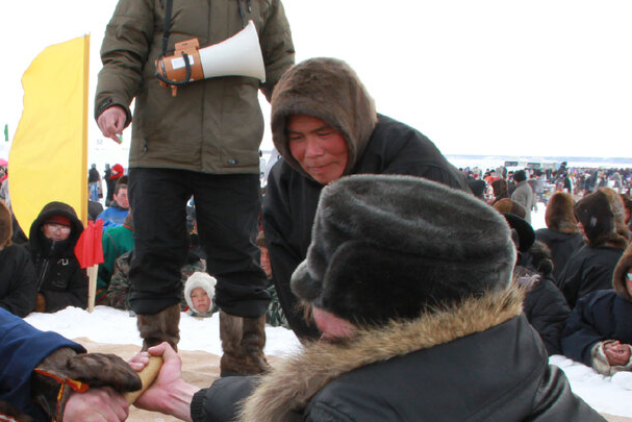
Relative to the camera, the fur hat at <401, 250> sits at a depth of four feet.
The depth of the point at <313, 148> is seven feet.
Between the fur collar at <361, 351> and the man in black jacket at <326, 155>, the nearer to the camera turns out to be the fur collar.
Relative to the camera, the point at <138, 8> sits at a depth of nine feet.
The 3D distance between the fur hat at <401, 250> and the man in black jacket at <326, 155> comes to four feet.
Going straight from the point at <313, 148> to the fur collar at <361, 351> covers four feet.
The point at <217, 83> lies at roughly nine feet from the camera.
